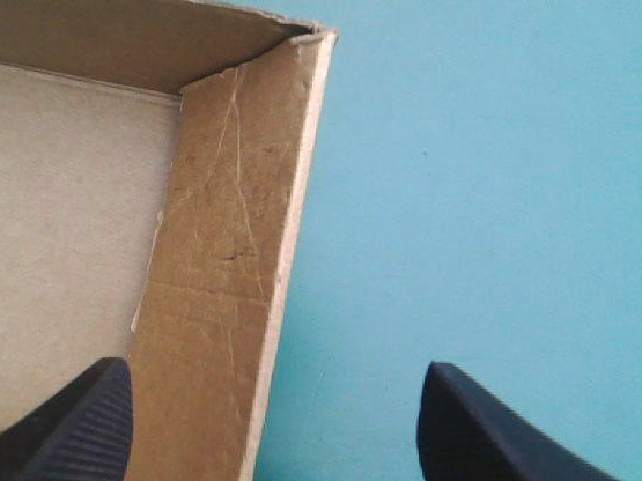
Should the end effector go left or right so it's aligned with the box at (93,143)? left
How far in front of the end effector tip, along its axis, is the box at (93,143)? about 18.1 centimetres
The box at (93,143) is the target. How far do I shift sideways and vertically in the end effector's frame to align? left: 9.0 centimetres, then up: 2.2 centimetres
